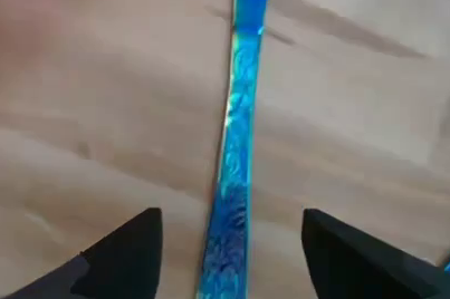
lateral offset of the iridescent teal handle at (221,298) from the gripper fingers? I need it in cm.

It comes to 0.3 cm left.

How far does the hand need to go straight ahead to be even with the iridescent teal handle at (221,298)? I need it in cm.

Around 1.6 cm forward.

For the gripper to line up with the iridescent teal handle at (221,298), what vertical move in the gripper's own frame is needed? I need it in cm.

Around 4.2 cm down, I think.

